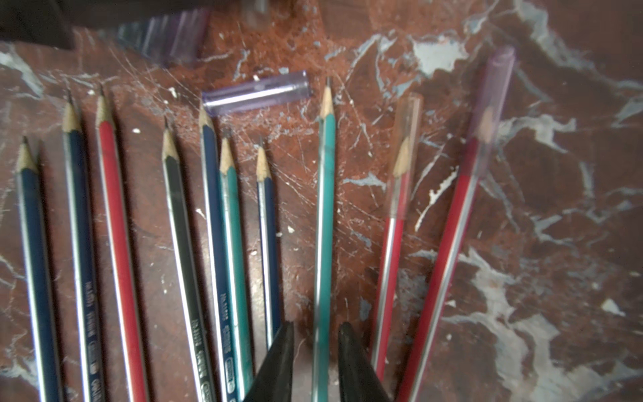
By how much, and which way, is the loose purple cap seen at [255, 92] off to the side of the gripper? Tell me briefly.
Close to 26 mm to the left.
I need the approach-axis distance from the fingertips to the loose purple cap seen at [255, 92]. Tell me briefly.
Approx. 42 mm.
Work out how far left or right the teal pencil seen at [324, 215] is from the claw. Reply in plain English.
3 mm to the right to line up with the teal pencil seen at [324, 215].
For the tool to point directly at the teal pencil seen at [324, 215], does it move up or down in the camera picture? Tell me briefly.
Up, in the image.
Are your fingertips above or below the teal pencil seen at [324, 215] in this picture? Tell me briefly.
In the picture, the fingertips are below the teal pencil seen at [324, 215].
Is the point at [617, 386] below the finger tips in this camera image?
Yes.
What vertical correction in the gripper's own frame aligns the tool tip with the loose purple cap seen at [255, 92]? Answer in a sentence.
For the arm to point straight at the loose purple cap seen at [255, 92], its up/down shift in the tool frame is 84 mm up.
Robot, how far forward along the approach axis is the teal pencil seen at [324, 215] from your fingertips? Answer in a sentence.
That'd be 23 mm.
